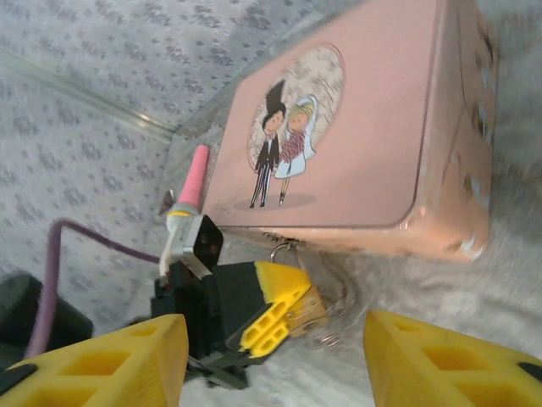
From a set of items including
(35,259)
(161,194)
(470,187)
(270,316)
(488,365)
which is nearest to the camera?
(488,365)

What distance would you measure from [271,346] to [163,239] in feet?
1.568

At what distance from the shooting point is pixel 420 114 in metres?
0.174

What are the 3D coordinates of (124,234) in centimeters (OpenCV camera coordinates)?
(-34.5, 7.1, 76.8)

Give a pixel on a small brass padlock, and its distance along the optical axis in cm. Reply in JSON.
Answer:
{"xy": [306, 310], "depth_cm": 22.5}

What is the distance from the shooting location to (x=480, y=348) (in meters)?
0.069

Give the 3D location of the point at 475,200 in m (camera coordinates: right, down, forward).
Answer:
(0.123, -0.002, 0.198)

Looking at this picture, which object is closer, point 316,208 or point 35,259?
point 316,208

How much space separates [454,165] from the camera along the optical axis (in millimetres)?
180

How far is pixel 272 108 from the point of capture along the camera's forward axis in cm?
30.0

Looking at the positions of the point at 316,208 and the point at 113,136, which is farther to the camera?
the point at 113,136

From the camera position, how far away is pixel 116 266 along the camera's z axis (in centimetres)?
74.1

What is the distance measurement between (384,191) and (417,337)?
0.113 m

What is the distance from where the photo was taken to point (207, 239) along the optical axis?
28.5 centimetres

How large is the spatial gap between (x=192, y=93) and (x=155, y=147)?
0.201 meters

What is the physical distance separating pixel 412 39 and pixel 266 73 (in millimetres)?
167

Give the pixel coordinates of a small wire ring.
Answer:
[327,340]

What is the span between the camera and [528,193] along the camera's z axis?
0.199 metres

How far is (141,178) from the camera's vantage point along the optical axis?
2.704 ft
